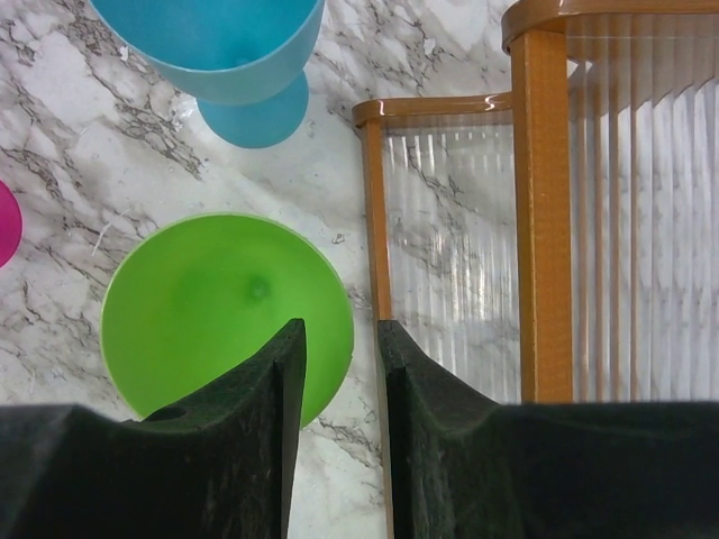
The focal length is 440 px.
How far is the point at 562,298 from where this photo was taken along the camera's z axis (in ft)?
0.569

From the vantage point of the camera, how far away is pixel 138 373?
155mm

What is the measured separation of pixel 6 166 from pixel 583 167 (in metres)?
0.402

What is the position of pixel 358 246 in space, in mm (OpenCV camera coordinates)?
(-2, -18, 320)

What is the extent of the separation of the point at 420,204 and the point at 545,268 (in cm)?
16.1

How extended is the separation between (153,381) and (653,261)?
37.3 cm

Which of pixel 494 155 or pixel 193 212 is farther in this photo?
pixel 494 155

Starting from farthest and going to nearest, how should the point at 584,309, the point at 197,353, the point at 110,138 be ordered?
1. the point at 584,309
2. the point at 110,138
3. the point at 197,353

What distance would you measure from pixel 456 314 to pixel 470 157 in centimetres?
11.7

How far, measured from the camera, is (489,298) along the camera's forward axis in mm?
338

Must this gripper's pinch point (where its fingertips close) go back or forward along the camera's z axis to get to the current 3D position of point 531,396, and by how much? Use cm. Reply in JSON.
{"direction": "forward", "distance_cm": 2.5}

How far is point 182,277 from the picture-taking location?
180 millimetres

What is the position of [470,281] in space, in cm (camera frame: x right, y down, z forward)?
(8.2, 0.7, 33.4)

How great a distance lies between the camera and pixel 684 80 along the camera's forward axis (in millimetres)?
231

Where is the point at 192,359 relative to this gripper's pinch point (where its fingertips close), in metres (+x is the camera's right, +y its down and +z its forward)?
(-0.065, 0.019, 0.039)

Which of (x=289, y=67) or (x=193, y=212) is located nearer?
(x=289, y=67)

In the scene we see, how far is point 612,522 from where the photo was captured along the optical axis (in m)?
0.030

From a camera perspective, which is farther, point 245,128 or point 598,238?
point 598,238

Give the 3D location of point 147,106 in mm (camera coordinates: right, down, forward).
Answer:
(-141, -109, 290)

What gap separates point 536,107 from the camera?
163 mm

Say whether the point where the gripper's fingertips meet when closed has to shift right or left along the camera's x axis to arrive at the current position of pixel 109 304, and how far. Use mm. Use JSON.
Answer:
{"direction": "left", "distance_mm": 75}

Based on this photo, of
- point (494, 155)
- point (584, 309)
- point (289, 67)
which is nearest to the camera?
point (289, 67)

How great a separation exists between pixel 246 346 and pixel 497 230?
20.6 cm

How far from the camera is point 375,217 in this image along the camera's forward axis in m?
0.294

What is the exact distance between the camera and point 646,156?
34.0cm

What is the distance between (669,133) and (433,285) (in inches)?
8.75

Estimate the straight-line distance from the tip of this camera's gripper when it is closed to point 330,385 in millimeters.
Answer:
28
